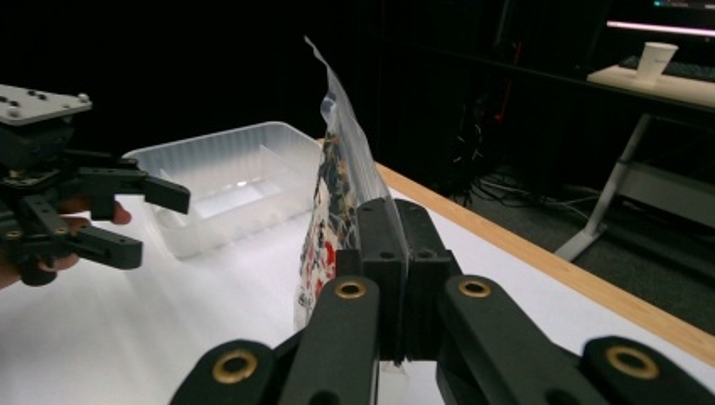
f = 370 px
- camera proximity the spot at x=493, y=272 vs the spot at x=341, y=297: the spot at x=341, y=297
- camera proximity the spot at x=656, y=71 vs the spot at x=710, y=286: the spot at x=656, y=71
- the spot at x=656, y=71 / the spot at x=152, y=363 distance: 135 cm
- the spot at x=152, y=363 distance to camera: 32 cm
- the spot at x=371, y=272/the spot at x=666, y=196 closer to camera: the spot at x=371, y=272
